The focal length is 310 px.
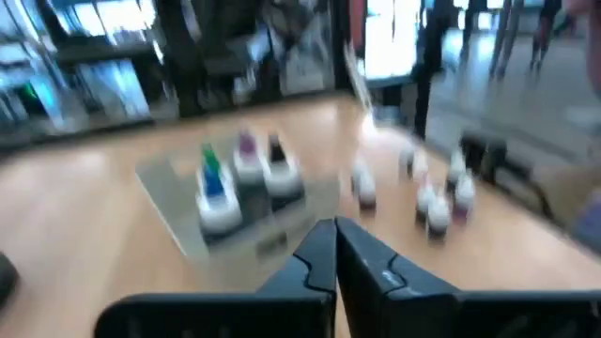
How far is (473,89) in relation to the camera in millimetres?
3042

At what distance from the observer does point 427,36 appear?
0.768 metres

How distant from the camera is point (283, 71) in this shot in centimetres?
72.1

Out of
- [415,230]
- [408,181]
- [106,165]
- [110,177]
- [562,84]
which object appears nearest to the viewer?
[415,230]

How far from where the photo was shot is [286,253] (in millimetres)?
261

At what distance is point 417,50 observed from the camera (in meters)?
0.794

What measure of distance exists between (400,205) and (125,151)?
50.3 cm

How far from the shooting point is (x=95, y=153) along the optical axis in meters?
0.573

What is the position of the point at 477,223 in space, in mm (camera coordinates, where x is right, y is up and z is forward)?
(175, -52, 303)

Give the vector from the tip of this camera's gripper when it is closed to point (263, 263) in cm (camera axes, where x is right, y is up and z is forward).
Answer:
(-4.3, -5.6, 14.2)

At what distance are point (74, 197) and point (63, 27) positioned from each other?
2.962ft

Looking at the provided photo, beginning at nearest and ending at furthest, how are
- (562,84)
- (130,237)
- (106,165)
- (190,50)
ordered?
(130,237) < (106,165) < (190,50) < (562,84)

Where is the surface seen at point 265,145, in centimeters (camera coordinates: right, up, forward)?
(-6.4, 4.5, 51.9)

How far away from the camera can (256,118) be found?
648 mm

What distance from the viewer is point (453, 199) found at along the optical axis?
31.1 cm

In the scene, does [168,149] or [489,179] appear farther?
[168,149]

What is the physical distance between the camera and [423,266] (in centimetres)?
26.4

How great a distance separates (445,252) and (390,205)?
83 mm

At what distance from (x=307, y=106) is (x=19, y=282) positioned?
0.553 m

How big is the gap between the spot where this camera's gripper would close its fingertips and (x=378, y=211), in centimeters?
23.8

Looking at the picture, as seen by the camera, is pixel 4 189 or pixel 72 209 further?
pixel 4 189

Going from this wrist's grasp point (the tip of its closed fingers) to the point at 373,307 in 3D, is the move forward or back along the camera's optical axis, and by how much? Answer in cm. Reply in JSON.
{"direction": "back", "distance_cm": 4.4}

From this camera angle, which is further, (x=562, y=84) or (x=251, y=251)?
(x=562, y=84)

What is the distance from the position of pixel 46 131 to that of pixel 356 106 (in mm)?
674

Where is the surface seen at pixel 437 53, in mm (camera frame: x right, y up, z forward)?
(344, 306, 776)

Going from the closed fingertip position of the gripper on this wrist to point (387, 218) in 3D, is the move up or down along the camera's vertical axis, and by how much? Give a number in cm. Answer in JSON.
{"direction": "down", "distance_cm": 3.0}

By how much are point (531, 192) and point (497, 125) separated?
2.456 metres
